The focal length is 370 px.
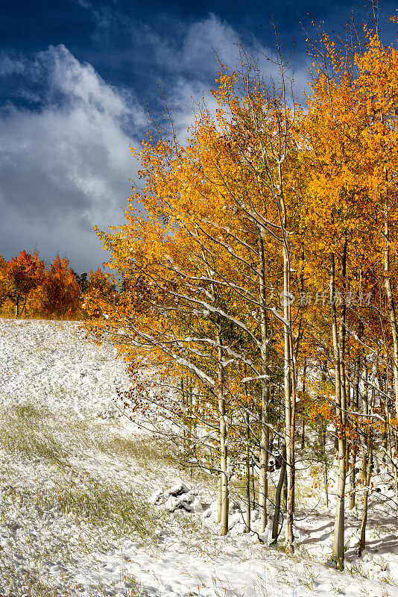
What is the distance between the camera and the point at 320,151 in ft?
24.6

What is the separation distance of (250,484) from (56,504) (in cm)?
803

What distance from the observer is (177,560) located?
5.71m

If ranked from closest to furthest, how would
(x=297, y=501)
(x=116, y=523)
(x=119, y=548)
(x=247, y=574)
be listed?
(x=247, y=574), (x=119, y=548), (x=116, y=523), (x=297, y=501)

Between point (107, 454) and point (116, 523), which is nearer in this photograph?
point (116, 523)

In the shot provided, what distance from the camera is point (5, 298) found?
4912 cm

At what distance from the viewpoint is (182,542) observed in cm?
691

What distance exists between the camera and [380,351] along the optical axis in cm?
1041

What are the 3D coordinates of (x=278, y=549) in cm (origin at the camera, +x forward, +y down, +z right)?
(679, 464, 147)

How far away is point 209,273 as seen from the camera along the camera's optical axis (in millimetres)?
7887

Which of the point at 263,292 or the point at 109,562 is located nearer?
the point at 109,562

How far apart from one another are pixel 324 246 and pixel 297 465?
12.7 metres

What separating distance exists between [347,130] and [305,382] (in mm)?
6405

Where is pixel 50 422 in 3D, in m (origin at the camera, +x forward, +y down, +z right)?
(16.28, 5.47, -6.60)

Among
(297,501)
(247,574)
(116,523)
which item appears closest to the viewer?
(247,574)

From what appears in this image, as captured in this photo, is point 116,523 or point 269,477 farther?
point 269,477

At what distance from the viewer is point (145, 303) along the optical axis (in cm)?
954

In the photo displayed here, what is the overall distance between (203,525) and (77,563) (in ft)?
14.7

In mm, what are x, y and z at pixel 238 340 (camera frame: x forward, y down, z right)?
(8695, 998, 945)

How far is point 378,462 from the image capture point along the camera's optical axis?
1524 cm

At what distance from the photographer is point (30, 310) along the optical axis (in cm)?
4978

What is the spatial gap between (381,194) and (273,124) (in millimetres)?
2467

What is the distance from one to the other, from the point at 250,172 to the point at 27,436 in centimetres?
1191
